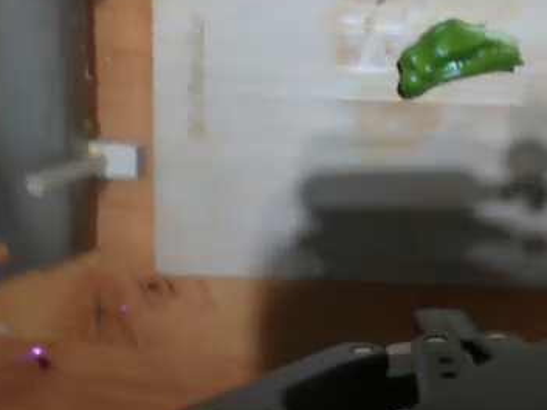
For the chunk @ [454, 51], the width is 3.4 cm.
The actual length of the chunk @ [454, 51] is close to 6.4 cm.
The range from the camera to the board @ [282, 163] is 42.4 cm.
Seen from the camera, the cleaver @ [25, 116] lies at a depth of 37.3 cm.
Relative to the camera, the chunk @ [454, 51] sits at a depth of 39.0 cm.
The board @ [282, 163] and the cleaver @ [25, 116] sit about 14.5 cm from each other.
